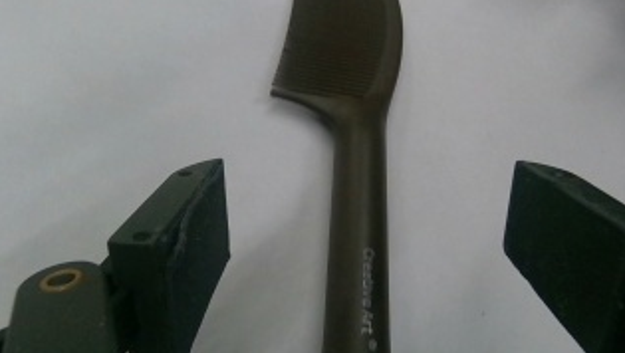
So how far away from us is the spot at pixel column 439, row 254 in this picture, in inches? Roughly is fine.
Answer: Approximately 6 inches.
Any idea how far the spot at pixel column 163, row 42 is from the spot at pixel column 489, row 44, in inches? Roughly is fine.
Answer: Approximately 6 inches.
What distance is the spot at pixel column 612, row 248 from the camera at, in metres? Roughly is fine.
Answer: Approximately 0.07 metres.
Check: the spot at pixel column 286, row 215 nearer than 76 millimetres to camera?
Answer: No.
